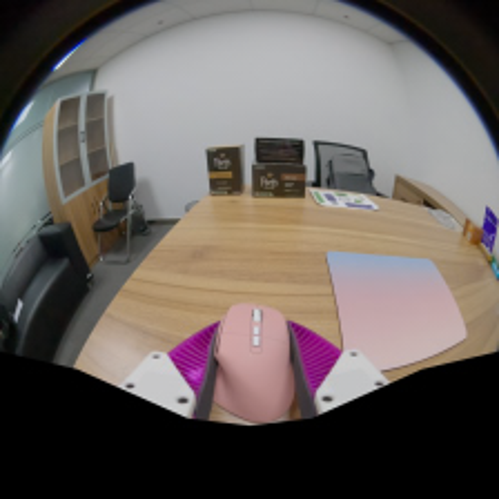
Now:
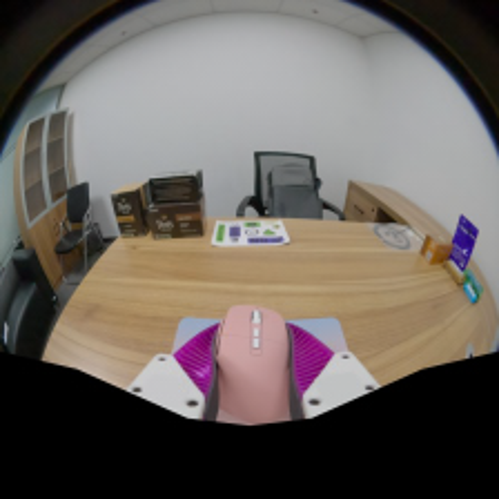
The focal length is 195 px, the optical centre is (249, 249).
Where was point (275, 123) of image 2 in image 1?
[327, 116]
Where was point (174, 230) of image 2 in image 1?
[278, 189]
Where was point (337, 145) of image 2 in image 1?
[383, 142]
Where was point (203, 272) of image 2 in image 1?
[322, 222]
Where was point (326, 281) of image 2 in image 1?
[414, 238]
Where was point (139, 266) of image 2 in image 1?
[249, 215]
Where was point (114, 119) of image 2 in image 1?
[163, 102]
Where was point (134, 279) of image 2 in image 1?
[251, 225]
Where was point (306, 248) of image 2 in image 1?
[391, 215]
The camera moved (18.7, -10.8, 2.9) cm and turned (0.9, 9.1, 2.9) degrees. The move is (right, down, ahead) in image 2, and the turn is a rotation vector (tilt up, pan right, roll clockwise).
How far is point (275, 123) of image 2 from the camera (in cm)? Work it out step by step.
Same point in image 1: (327, 116)
Lens distortion: too large to triangulate
Depth by eye ≈ 133.1 cm
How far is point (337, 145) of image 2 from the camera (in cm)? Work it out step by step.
Same point in image 1: (383, 142)
Lens distortion: too large to triangulate
Depth by eye ≈ 140.1 cm
